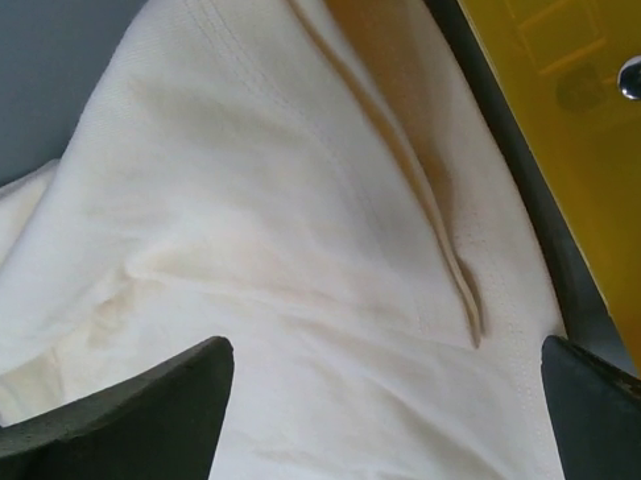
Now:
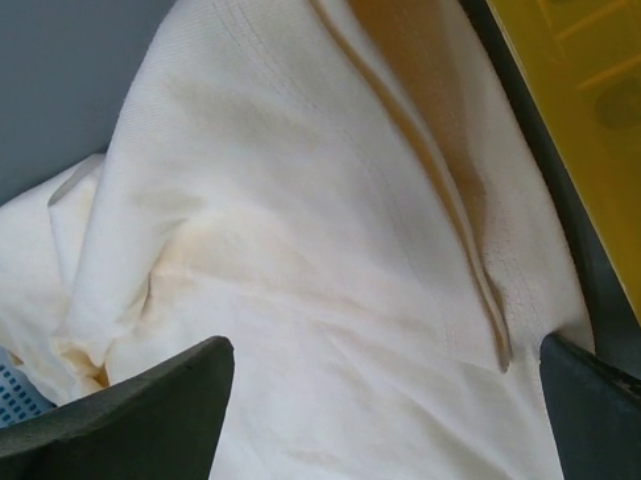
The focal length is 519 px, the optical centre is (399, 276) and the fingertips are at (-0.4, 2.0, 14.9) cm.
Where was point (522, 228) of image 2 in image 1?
[490, 211]
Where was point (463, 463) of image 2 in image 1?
[436, 447]
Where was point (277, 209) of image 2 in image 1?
[245, 207]
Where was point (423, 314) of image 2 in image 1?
[396, 300]
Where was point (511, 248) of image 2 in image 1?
[480, 230]
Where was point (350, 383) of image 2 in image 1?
[321, 376]
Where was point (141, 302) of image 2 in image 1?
[96, 308]
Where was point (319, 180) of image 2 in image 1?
[292, 172]
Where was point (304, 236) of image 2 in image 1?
[274, 231]
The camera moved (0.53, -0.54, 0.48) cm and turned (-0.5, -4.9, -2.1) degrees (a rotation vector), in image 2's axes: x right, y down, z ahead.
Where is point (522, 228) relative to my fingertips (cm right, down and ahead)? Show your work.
In image 1: (490, 211)
Lens distortion: small
With the camera's turn undone = (490, 211) rotated by (0.5, 4.9, 2.1) degrees = (539, 209)
Parallax in y = 209 − 228 = -19 px
Pixels from centre = 209 − 276 = -67 px
Depth = (focal length × move down − pixels from centre × move ahead) / parallax = (519 × (-0.54) − (-67) × 0.48) / (-19) = (-280.26 − (-32.16)) / (-19) = -248.1 / (-19) = 13.1 cm
Right of the camera = (x − centre x) × depth / focal length = (522 − 399) × 13.1 / 519 = 3.1 cm
Down from the camera = (y − centre y) × depth / focal length = (228 − 276) × 13.1 / 519 = -1.2 cm
Offset = (right, down, depth) − fingertips = (3.1, -1.2, 13.1) − (-0.4, 2.0, 14.9) = (3.5, -3.2, -1.8) cm
Would closing now pinch that exact spot? no
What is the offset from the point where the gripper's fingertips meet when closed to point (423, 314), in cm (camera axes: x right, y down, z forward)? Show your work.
In image 1: (396, 300)
Lens distortion: small
With the camera's turn undone = (396, 300) rotated by (0.5, 4.9, 2.1) degrees = (440, 296)
Parallax in y = 296 − 314 = -18 px
Pixels from centre = 296 − 276 = 20 px
Depth = (focal length × move down − pixels from centre × move ahead) / parallax = (519 × (-0.54) − 20 × 0.48) / (-18) = (-280.26 − 9.6) / (-18) = -289.86 / (-18) = 16.1 cm
Right of the camera = (x − centre x) × depth / focal length = (423 − 399) × 16.1 / 519 = 0.7 cm
Down from the camera = (y − centre y) × depth / focal length = (314 − 276) × 16.1 / 519 = 1.2 cm
Offset = (right, down, depth) − fingertips = (0.7, 1.2, 16.1) − (-0.4, 2.0, 14.9) = (1.1, -0.8, 1.2) cm
Would closing now pinch that exact spot? maybe
